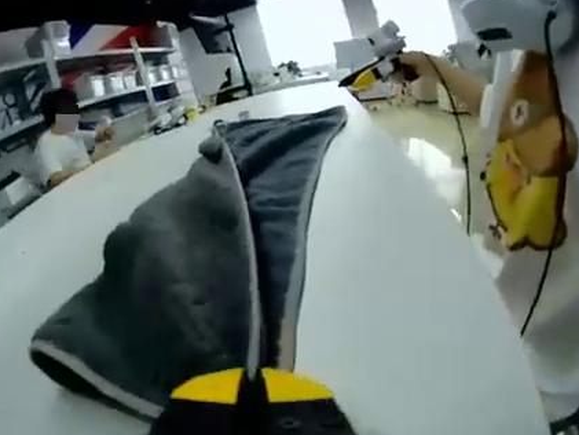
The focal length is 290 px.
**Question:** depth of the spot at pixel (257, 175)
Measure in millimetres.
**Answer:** 344 millimetres

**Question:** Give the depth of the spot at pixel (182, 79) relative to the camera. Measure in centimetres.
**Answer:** 438.0 centimetres

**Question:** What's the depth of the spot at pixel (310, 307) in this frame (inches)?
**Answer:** 6.1 inches

